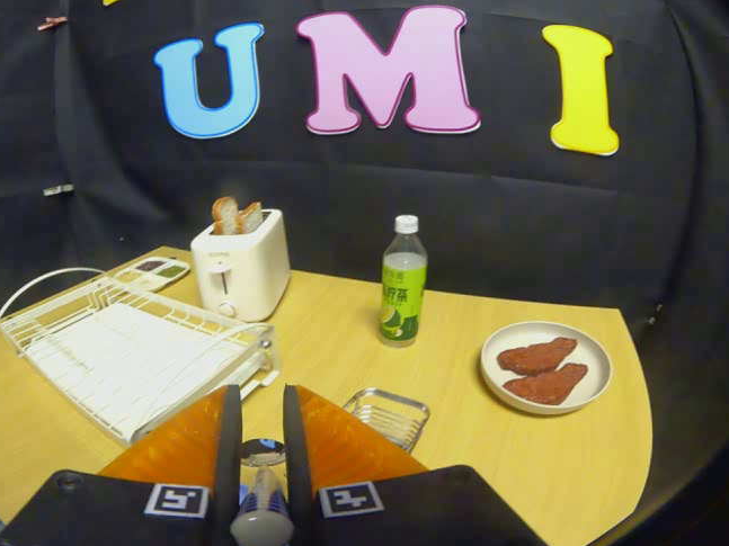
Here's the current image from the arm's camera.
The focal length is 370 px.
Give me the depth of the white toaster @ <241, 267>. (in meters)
The depth is 0.525m.

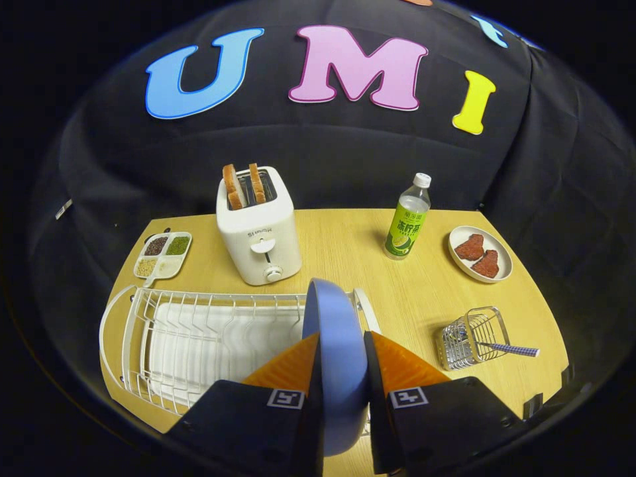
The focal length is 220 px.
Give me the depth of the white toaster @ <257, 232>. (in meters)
The depth is 0.303m.

